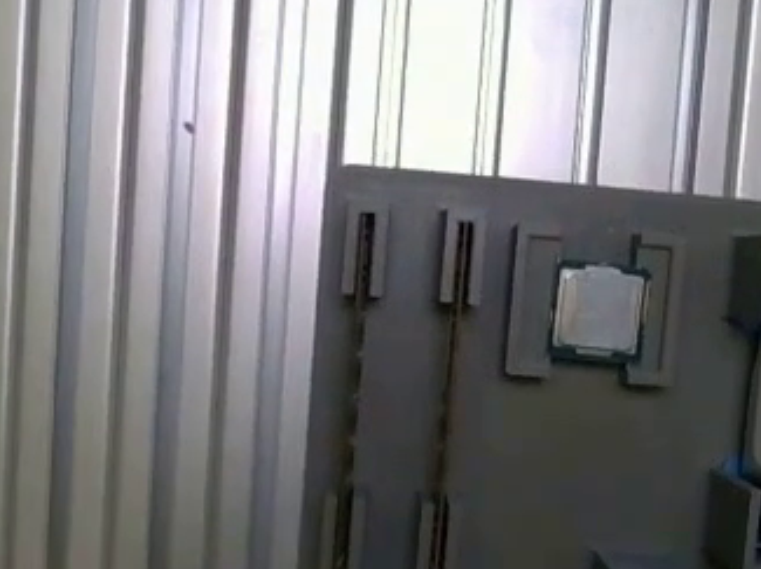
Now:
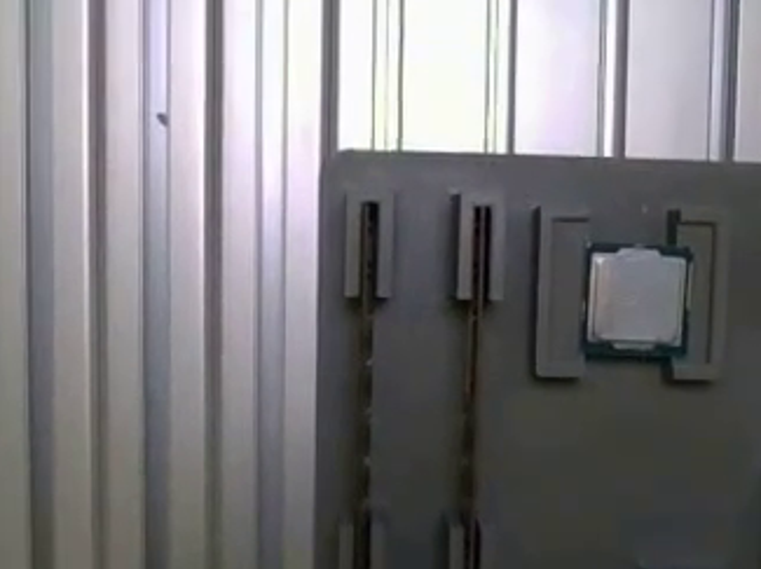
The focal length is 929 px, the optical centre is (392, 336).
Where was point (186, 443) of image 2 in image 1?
[192, 416]
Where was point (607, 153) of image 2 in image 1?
[581, 179]
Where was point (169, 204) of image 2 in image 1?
[190, 203]
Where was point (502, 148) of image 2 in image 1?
[488, 169]
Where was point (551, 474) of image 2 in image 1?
[515, 461]
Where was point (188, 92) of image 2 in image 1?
[212, 105]
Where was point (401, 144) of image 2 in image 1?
[399, 160]
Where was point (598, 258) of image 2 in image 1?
[566, 273]
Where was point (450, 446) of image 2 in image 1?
[427, 431]
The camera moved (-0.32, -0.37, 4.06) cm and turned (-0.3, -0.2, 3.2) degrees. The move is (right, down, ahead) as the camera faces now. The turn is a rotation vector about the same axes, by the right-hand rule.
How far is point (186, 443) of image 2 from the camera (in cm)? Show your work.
Same point in image 1: (192, 416)
Lens distortion: small
With the camera's turn undone = (192, 416) rotated by (0.3, 0.2, -3.2) degrees = (200, 422)
Parallax in y = 422 - 443 = -21 px
Pixels from centre = 422 - 336 = 86 px
Depth = (focal length * move down - pixels from centre * move ahead) / parallax = (929 * (-0.37) - 86 * 4.06) / (-21) = (-343.73 - 349.16) / (-21) = -692.89 / (-21) = 33.0 cm
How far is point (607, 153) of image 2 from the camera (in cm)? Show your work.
Same point in image 1: (581, 179)
Lens distortion: small
With the camera's turn undone = (581, 179) rotated by (0.3, 0.2, -3.2) degrees = (575, 163)
Parallax in x = 575 - 607 = -32 px
Pixels from centre = 575 - 392 = 183 px
Depth = (focal length * move right - pixels from centre * move ahead) / parallax = (929 * (-0.32) - 183 * 4.06) / (-32) = (-297.28 - 742.98) / (-32) = -1040.26 / (-32) = 32.5 cm
